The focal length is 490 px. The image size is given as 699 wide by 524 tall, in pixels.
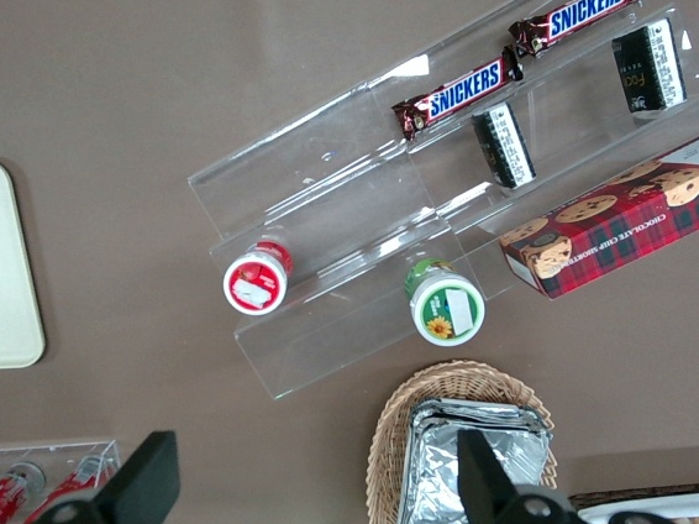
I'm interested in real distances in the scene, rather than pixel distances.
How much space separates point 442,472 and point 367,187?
33.2 centimetres

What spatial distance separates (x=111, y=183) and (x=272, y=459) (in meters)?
0.392

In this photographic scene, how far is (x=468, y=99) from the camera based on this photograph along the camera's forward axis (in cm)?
46.8

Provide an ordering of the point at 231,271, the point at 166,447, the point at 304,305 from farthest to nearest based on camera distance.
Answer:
the point at 304,305 > the point at 231,271 > the point at 166,447

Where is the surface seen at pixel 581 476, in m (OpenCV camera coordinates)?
(0.307, 0.285, 0.650)

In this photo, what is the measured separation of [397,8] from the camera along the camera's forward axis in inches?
20.49

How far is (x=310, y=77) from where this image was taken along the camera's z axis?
535 mm

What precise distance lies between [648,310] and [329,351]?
15.70 inches

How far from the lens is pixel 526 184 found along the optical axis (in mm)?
481

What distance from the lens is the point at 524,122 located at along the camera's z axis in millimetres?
543

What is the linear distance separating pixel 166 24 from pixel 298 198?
226 millimetres

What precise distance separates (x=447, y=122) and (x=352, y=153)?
4.35 inches

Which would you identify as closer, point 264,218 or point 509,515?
point 509,515

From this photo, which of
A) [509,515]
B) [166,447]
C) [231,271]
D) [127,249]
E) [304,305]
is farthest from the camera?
[127,249]

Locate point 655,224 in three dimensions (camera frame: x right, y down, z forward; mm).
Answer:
(226, -28, 363)

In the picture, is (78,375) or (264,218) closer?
(264,218)

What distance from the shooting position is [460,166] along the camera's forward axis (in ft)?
1.837

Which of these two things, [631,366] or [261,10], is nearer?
[261,10]

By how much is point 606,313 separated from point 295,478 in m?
0.447

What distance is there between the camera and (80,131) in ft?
1.788

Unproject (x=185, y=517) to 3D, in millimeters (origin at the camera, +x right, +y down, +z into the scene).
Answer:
(-222, 347, 668)

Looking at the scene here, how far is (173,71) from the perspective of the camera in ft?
1.745

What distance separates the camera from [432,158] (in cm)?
55.8
